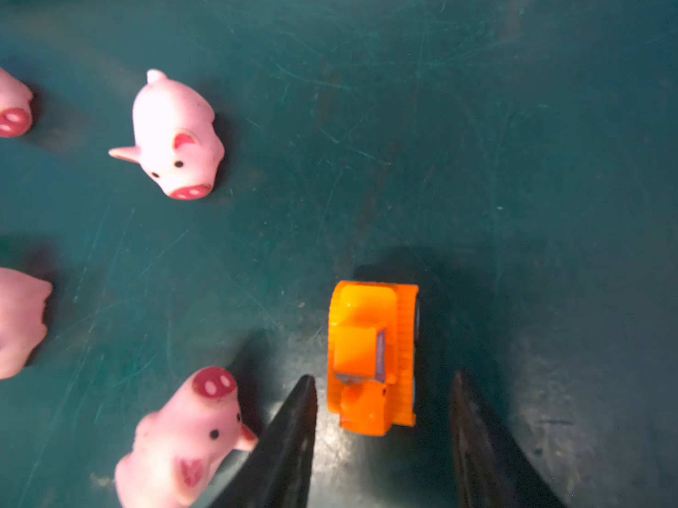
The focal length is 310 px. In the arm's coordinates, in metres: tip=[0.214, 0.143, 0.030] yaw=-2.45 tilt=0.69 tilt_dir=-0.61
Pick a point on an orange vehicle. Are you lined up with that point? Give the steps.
Orange vehicle: pixel (369, 341)
Going straight down, the gripper lands at: (372, 389)
Gap right in the picture ≈ 0.002 m
Gap up in the picture ≈ 0.015 m
Picture right, in the arm's axes = (cos(yaw), sin(yaw)) = (cos(-2.45), sin(-2.45)) = (-0.770, -0.638)
Picture up, in the arm's axes = (-sin(yaw), cos(yaw)) = (0.638, -0.770)
Move = gap right · picture right + gap up · picture up = 0.002 · (-0.770, -0.638) + 0.015 · (0.638, -0.770) = (0.008, -0.013) m
New position = tip + move = (0.214, 0.143) + (0.008, -0.013) = (0.222, 0.130) m
Length of the move = √(0.008² + (-0.013)²) = 0.015 m
Lined up (within 0.02 m)? 0.015 < 0.02, so yes
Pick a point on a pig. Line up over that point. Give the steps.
Pig: pixel (186, 441)
Going straight down, the gripper lands at: (372, 389)
Gap right in the picture ≈ -0.060 m
Gap up in the picture ≈ -0.016 m
Picture right, in the arm's axes = (cos(yaw), sin(yaw)) = (cos(-2.45), sin(-2.45)) = (-0.770, -0.638)
Picture up, in the arm's axes = (-sin(yaw), cos(yaw)) = (0.638, -0.770)
Move = gap right · picture right + gap up · picture up = -0.060 · (-0.770, -0.638) + (-0.016) · (0.638, -0.770) = (0.036, 0.051) m
New position = tip + move = (0.214, 0.143) + (0.036, 0.051) = (0.250, 0.194) m
Length of the move = √(0.036² + 0.051²) = 0.062 m
Lined up to begin with (within 0.02 m)? 0.062 ≥ 0.02, so no
